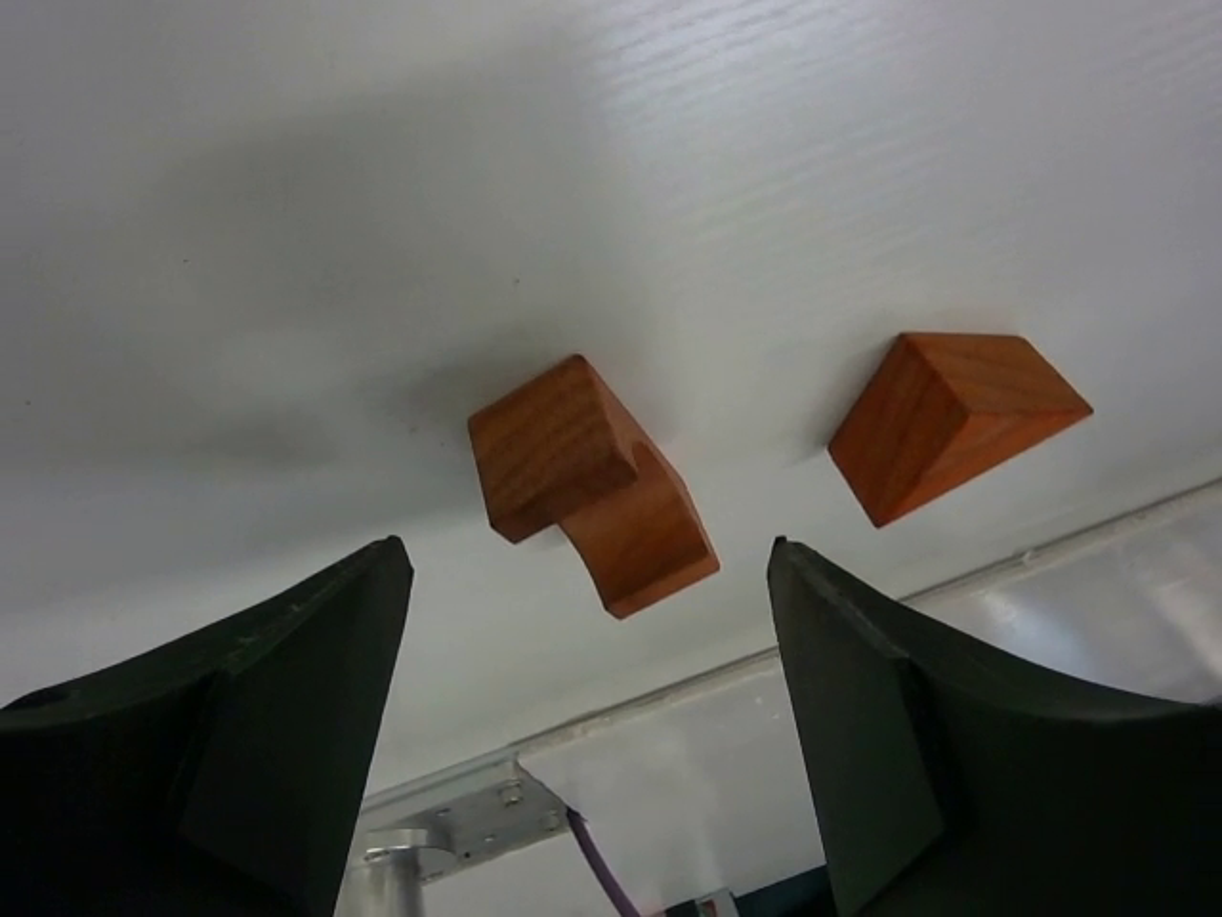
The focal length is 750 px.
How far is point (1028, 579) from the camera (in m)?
0.32
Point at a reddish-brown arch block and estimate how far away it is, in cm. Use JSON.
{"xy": [589, 484], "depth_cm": 14.3}
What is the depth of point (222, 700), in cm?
8.0
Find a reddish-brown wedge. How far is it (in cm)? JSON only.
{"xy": [955, 423], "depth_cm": 16.9}
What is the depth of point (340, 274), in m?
0.13
